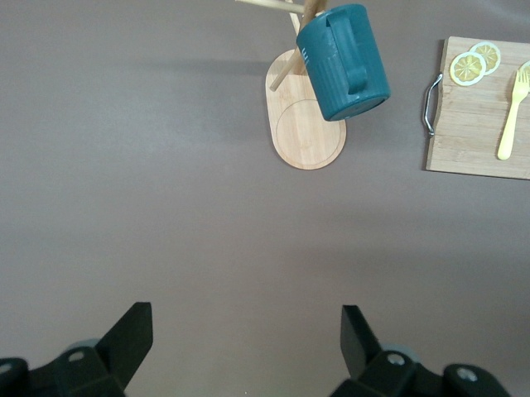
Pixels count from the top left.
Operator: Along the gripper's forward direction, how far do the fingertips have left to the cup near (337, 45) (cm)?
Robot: 16.5
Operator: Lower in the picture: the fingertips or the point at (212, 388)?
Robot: The point at (212, 388)
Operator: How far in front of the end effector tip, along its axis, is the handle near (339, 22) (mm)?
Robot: 160
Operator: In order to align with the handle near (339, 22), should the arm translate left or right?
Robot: right
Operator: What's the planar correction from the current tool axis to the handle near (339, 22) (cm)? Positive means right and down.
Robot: 7.9, -22.1
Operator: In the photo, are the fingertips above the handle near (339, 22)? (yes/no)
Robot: No
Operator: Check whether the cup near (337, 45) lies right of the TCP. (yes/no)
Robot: Yes
